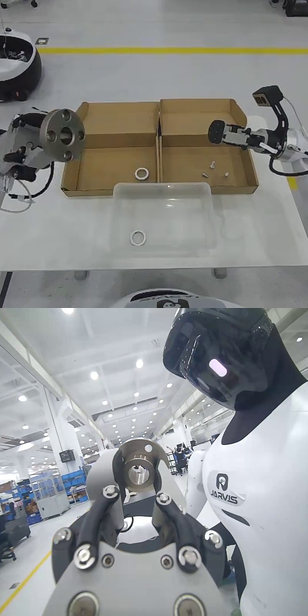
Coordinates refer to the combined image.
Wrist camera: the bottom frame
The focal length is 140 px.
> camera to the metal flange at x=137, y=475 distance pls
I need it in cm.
Around 13.3 centimeters
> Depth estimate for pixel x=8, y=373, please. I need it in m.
Around 3.276 meters
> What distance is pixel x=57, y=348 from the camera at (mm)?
Around 3519 millimeters
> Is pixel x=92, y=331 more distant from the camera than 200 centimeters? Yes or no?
Yes
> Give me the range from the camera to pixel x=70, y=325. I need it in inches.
Around 123.8 inches
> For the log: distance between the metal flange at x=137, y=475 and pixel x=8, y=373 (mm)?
Around 5798 millimeters
